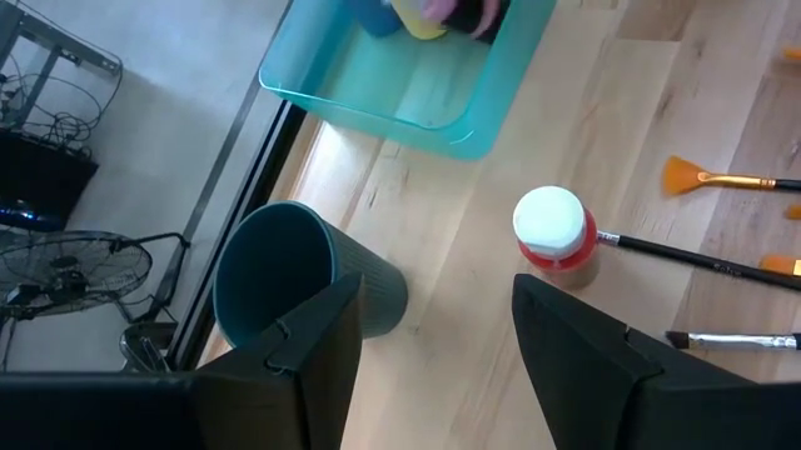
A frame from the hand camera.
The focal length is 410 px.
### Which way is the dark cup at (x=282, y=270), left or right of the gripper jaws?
For the dark cup at (x=282, y=270), it's left.

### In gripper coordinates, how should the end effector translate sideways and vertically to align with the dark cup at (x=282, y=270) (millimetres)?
The gripper should go 84 mm left and 52 mm down.

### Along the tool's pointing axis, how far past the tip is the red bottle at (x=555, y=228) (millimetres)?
49 mm along the approach axis.

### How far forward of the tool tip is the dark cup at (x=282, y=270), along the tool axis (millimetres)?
125 mm forward.

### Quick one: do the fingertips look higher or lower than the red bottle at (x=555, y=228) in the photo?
In the photo, the fingertips appear lower than the red bottle at (x=555, y=228).

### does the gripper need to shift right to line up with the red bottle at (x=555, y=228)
Yes

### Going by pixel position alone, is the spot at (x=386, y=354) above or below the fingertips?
The spot at (x=386, y=354) appears below the fingertips in the camera image.

